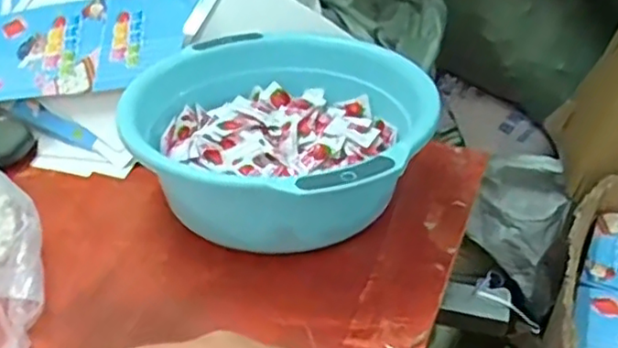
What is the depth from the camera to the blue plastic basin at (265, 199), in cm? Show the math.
Edge pixels: (116, 124), (438, 124)
Actual size across the line of sight: about 33.3 cm
Apparent size = 438 - 116 = 322 px
Focal length: about 640 px
Depth = focal length * actual size / apparent size = 640 * 33.3 / 322 = 66.2 cm
